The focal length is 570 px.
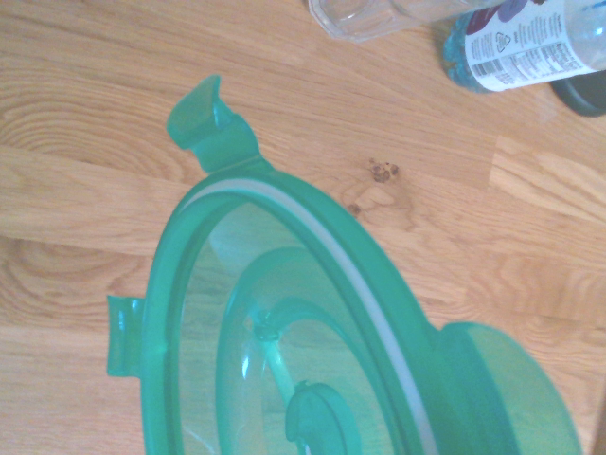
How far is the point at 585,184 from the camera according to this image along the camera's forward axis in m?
0.591

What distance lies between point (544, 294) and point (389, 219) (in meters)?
0.218

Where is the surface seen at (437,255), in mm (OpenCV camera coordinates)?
(116, 29, 502)

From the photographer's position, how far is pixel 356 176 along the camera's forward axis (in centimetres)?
45.0

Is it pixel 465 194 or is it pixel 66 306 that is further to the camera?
pixel 465 194

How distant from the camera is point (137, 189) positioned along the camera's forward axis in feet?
1.202

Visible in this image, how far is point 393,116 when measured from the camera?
1.515ft

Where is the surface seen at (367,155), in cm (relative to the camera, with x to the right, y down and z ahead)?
(5.0, -5.3, 45.3)

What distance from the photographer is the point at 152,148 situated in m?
0.369

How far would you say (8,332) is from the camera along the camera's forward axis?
0.334m

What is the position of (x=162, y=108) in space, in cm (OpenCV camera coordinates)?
(-9.1, -7.3, 37.0)

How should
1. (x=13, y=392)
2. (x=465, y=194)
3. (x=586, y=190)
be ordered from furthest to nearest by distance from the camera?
(x=586, y=190) > (x=465, y=194) > (x=13, y=392)

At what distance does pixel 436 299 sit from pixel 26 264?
1.072ft

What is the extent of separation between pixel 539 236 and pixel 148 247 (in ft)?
1.260

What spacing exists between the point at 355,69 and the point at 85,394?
0.295m

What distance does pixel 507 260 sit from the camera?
550 mm

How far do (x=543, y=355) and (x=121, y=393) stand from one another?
0.427 metres

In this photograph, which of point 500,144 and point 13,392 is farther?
point 500,144

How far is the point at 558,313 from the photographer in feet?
1.960

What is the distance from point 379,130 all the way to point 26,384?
0.303m

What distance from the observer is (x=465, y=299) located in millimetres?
524

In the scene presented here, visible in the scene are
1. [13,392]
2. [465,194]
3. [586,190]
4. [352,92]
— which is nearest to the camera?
[13,392]

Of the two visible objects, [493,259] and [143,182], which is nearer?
[143,182]
